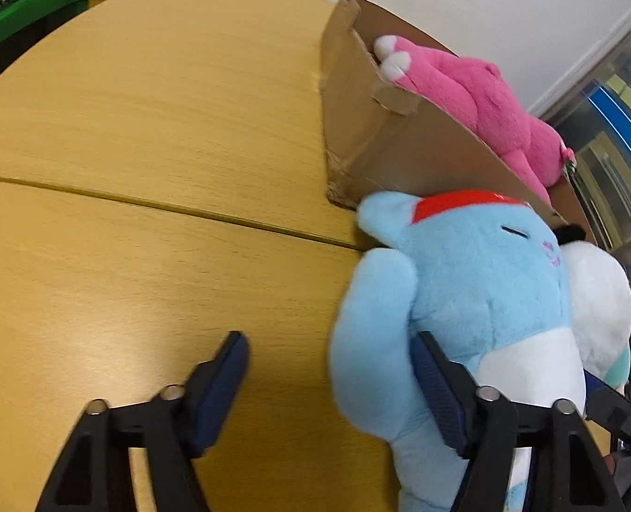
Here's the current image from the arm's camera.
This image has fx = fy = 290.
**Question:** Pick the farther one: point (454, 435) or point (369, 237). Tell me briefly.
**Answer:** It's point (369, 237).

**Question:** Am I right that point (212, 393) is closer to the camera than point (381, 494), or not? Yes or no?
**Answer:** yes

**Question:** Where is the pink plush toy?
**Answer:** The pink plush toy is in the cardboard box.

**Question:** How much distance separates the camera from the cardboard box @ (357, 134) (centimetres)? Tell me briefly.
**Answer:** Looks like 15.8 centimeters.

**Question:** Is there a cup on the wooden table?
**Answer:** No, there is no cup visible on the table.

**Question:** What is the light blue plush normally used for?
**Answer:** Playing with or cuddling

